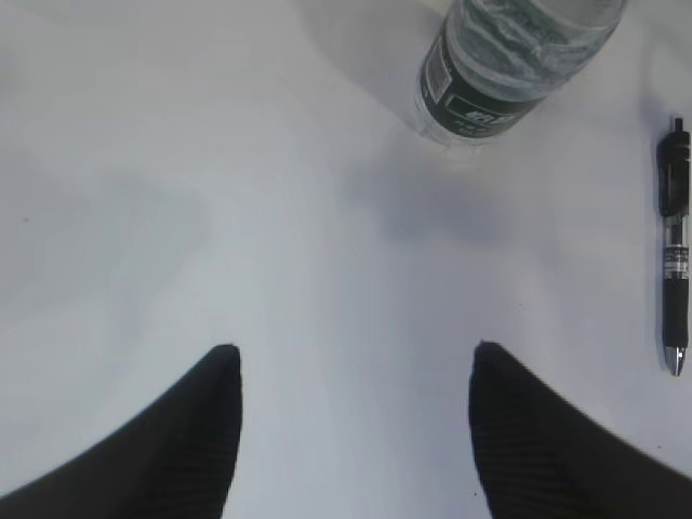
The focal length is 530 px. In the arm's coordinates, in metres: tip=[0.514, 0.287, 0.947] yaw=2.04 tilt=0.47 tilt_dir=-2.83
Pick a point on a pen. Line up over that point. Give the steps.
Pen: pixel (674, 148)
Where the gripper would land: (326, 330)
Error right in the image ≈ 0.188 m
Error up in the image ≈ 0.101 m
Image right, in the arm's axes = (cos(yaw), sin(yaw)) = (cos(2.04), sin(2.04)) = (-0.452, 0.892)
Image up, in the arm's axes = (-sin(yaw), cos(yaw)) = (-0.892, -0.452)
Move = error right × image right + error up × image up = 0.188 × (-0.452, 0.892) + 0.101 × (-0.892, -0.452) = (-0.175, 0.122) m
New position = tip + move = (0.514, 0.287) + (-0.175, 0.122) = (0.339, 0.409) m
Length of the move = √((-0.175)² + 0.122²) = 0.213 m
Already lined up (within 0.02 m)? 0.213 ≥ 0.02, so no
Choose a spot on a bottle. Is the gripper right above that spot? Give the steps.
Bottle: pixel (501, 54)
Where the gripper would land: (326, 330)
Error right in the image ≈ 0.057 m
Error up in the image ≈ 0.107 m
Image right, in the arm's axes = (cos(yaw), sin(yaw)) = (cos(2.04), sin(2.04)) = (-0.452, 0.892)
Image up, in the arm's axes = (-sin(yaw), cos(yaw)) = (-0.892, -0.452)
Move = error right × image right + error up × image up = 0.057 × (-0.452, 0.892) + 0.107 × (-0.892, -0.452) = (-0.121, 0.002) m
New position = tip + move = (0.514, 0.287) + (-0.121, 0.002) = (0.393, 0.289) m
Length of the move = √((-0.121)² + 0.002²) = 0.121 m
Lined up (within 0.02 m)? 0.121 ≥ 0.02, so no
